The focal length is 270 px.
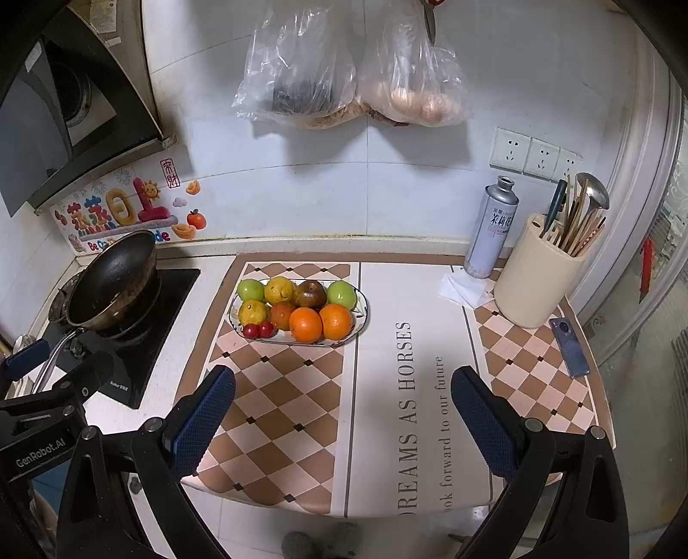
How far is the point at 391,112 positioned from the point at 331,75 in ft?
0.368

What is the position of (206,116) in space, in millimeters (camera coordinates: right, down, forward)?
(-284, -367, 414)

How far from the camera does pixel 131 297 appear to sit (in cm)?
42.3

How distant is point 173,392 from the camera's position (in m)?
0.418

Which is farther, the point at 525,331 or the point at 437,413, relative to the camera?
the point at 525,331

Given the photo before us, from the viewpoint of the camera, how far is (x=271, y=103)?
308mm

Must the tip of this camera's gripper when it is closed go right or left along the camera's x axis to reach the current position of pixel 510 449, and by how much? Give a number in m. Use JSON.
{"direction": "right", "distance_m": 0.052}

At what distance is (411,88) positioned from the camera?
294mm

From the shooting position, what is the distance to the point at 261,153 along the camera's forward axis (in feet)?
1.606

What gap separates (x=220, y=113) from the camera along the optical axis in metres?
0.413

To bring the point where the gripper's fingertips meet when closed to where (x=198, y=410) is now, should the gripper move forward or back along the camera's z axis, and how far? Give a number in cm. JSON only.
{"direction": "back", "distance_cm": 5.0}

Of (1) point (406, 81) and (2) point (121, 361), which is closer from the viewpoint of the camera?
(1) point (406, 81)

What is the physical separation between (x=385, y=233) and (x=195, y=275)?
51.0 cm

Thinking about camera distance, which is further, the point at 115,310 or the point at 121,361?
the point at 121,361

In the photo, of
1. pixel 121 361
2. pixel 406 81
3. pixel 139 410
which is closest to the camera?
pixel 406 81

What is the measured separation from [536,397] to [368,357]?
0.344 meters

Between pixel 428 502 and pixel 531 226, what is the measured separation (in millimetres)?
502

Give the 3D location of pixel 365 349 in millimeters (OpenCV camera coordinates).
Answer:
(43, 105, 481)

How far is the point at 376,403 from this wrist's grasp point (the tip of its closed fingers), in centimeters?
32.0

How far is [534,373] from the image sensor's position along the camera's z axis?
0.409 metres

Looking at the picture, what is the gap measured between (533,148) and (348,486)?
729 millimetres

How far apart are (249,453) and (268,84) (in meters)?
0.560

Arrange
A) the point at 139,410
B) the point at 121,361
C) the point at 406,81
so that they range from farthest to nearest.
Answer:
the point at 121,361
the point at 139,410
the point at 406,81

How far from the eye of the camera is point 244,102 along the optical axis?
11.44 inches

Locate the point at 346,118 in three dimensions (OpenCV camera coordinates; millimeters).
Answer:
(8, -306, 396)

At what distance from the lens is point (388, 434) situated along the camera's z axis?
0.371 meters

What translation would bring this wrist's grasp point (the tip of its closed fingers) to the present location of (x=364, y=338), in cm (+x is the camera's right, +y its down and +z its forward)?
(4.1, 5.2, 36.7)
